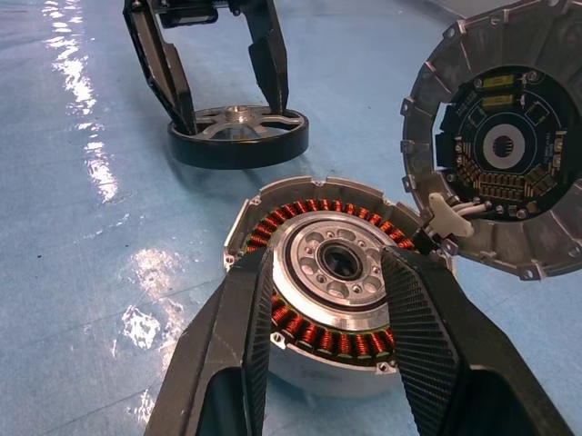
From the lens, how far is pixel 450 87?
5.50 inches

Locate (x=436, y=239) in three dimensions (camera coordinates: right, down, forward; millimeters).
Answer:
(67, 10, 160)

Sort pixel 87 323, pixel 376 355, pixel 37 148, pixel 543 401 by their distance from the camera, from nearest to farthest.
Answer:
pixel 543 401 → pixel 376 355 → pixel 87 323 → pixel 37 148

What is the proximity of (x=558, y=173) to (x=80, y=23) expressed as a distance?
0.436m

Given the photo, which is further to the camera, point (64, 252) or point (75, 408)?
point (64, 252)

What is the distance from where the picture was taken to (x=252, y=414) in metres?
0.061

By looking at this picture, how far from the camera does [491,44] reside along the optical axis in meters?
0.120

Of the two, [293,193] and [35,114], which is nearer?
[293,193]

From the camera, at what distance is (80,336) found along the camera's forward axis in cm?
14.1

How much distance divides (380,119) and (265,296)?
10.10 inches

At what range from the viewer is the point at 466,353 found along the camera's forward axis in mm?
60

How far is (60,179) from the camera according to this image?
0.662 feet

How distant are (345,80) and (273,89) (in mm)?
138

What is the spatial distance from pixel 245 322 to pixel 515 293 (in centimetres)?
18.0

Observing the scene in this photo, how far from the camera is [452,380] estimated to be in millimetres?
62

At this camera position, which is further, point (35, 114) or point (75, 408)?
point (35, 114)

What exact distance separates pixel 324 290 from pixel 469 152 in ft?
0.264

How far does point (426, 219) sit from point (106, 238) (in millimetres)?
154

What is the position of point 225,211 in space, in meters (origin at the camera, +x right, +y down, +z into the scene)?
(-0.035, -0.004, 0.201)

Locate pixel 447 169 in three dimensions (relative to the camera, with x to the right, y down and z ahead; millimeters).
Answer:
(70, -21, 155)

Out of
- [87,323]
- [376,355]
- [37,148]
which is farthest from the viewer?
[37,148]

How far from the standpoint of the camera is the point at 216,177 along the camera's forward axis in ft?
0.723

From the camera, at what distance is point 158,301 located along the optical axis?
157 mm
